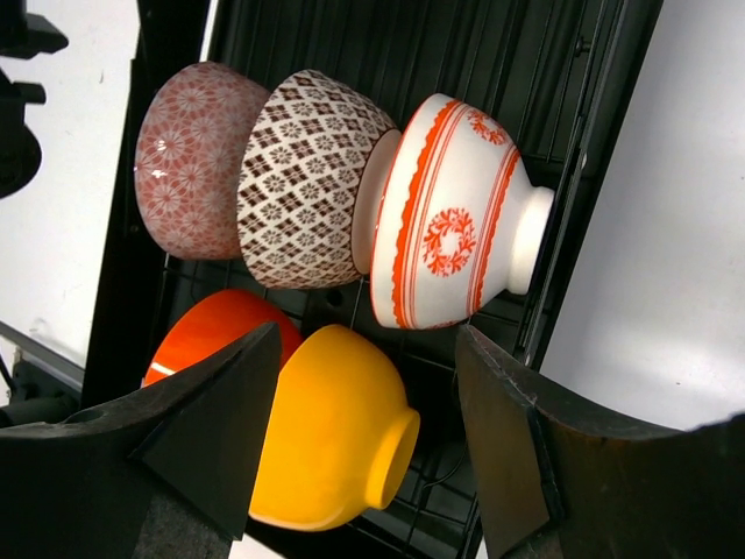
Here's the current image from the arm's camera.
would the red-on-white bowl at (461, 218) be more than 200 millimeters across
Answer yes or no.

No

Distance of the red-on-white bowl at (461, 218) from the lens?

17.6 centimeters

